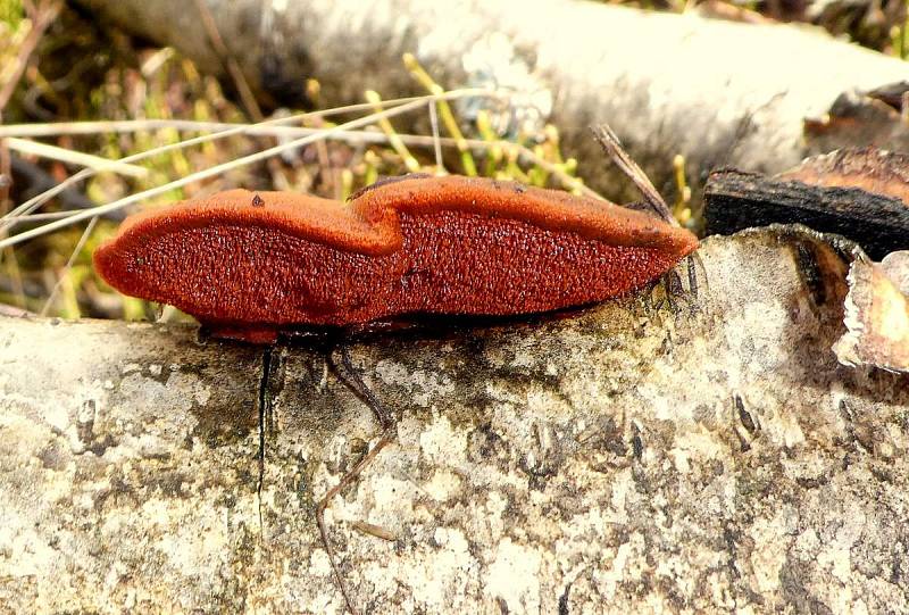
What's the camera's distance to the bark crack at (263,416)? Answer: The bark crack at (263,416) lies at roughly 12.7 cm from the camera.
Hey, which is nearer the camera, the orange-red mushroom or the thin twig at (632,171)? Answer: Of the orange-red mushroom and the thin twig at (632,171), the camera is closer to the orange-red mushroom.
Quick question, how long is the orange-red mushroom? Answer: In the real world, the longest dimension of the orange-red mushroom is about 6.8 cm.
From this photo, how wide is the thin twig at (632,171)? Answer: In reality, the thin twig at (632,171) is 0.2 cm wide.
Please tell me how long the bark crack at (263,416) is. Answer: End to end, the bark crack at (263,416) spans about 2.2 cm.
